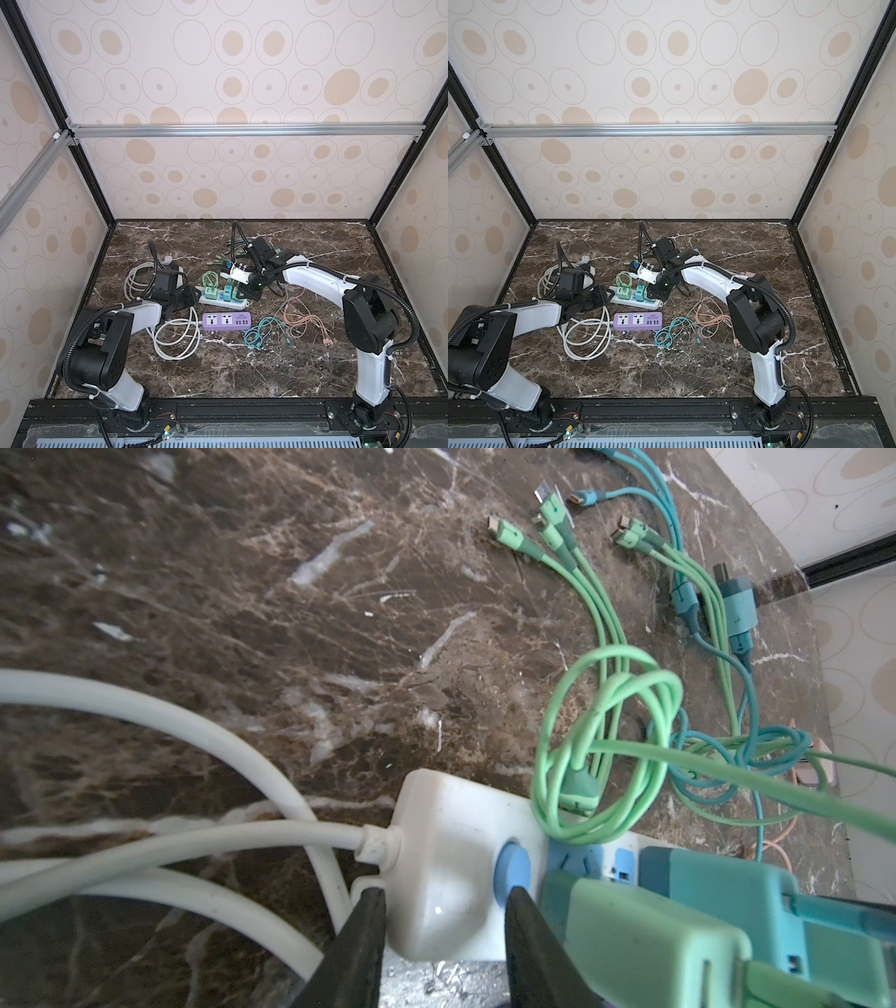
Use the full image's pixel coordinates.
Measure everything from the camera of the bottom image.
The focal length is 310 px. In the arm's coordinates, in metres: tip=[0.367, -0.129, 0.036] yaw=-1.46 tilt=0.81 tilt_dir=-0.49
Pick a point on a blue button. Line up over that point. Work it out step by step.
Blue button: pixel (514, 866)
Spot straight below the gripper: (441, 909)
Offset right in the image ≈ 0.024 m
Offset up in the image ≈ 0.009 m
Image right, in the arm's axes = (cos(yaw), sin(yaw)) = (cos(-1.46), sin(-1.46)) = (0.111, -0.994)
Image up, in the arm's axes = (-sin(yaw), cos(yaw)) = (0.994, 0.111)
Move = offset right * image right + offset up * image up = 0.024 * (0.111, -0.994) + 0.009 * (0.994, 0.111) = (0.012, -0.023) m
New position = tip + move = (0.367, -0.129) + (0.012, -0.023) = (0.379, -0.152) m
Distance to move = sqrt(0.012^2 + (-0.023)^2) = 0.026 m
Lined up to begin with (within 0.02 m)? 0.026 >= 0.02, so no
